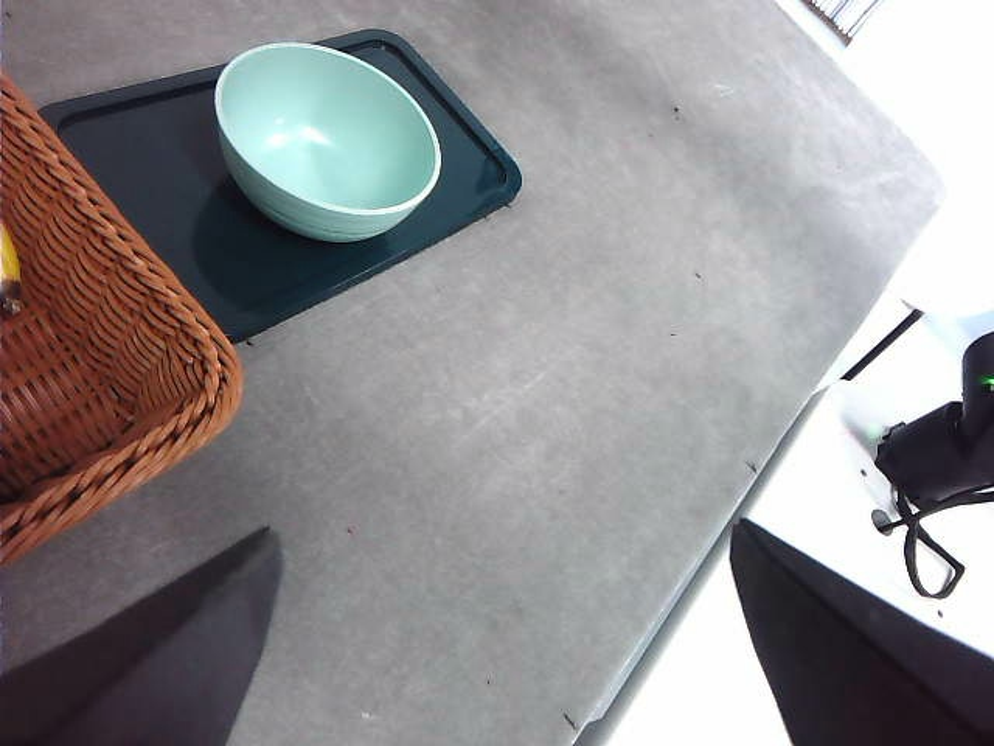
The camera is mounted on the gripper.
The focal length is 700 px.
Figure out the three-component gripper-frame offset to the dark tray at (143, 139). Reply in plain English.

Move the gripper 8.0 inches to the left, 2.2 inches up and 12.1 inches forward.

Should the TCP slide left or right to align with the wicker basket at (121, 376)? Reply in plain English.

Left, judging by the image.

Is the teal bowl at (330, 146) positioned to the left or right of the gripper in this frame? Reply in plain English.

Should be left.

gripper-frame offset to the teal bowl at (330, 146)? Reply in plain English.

The hand-frame displacement from the fingertips to the teal bowl at (330, 146) is 4.4 inches to the left, 1.9 inches up and 14.0 inches forward.

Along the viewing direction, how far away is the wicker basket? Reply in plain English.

Approximately 12.2 inches.

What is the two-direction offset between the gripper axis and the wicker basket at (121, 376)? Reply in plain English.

To center the wicker basket at (121, 376) on the tool axis, the gripper moves 6.7 inches to the left and 1.5 inches down.

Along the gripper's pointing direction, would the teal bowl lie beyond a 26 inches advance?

No.

